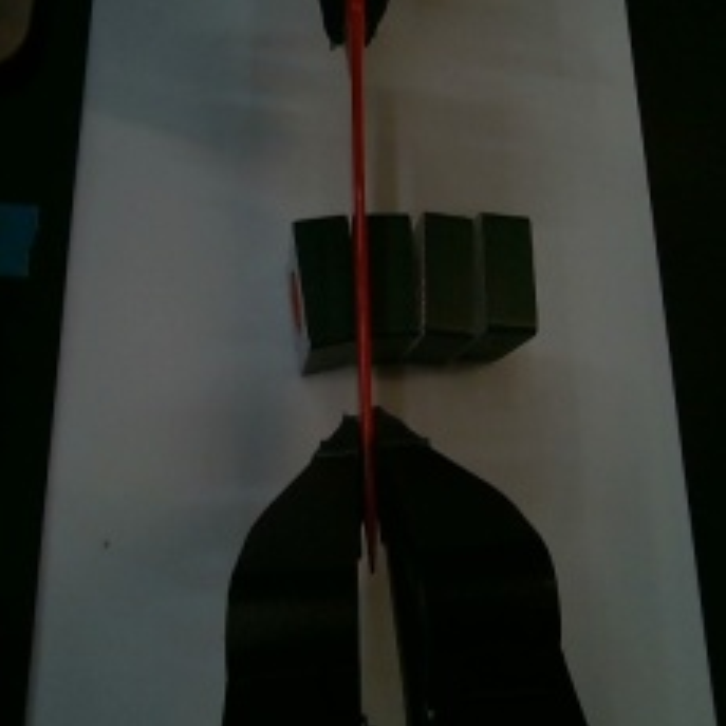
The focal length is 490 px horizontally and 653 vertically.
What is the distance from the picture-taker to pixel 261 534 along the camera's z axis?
0.082m

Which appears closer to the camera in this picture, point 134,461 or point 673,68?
point 134,461

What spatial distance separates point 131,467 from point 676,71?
0.288 m

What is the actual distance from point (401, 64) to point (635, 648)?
0.676 feet

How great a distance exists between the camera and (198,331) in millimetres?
185

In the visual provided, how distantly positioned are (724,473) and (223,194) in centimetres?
22.6

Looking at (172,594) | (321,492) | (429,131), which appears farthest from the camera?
(429,131)

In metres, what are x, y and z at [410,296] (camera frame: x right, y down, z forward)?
(0.016, -0.016, 0.161)

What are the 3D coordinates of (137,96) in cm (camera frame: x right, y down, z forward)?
(-9.5, -8.4, 20.2)

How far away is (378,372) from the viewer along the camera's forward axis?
0.190 m

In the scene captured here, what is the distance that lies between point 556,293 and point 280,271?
0.383 feet

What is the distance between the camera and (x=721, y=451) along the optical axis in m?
0.208

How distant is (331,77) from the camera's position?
0.212 m

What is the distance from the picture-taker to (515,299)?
159 millimetres

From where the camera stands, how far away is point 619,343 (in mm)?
210

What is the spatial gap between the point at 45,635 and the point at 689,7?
14.20 inches

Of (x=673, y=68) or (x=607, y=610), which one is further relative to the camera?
(x=673, y=68)

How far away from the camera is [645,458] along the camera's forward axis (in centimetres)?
20.2

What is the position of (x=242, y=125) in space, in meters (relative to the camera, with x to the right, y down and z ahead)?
(-0.051, -0.075, 0.204)

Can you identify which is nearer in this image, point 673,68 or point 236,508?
point 236,508

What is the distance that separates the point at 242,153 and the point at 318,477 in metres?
0.138

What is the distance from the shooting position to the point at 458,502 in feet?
0.290

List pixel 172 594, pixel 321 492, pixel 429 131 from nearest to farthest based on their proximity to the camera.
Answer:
pixel 321 492 → pixel 172 594 → pixel 429 131
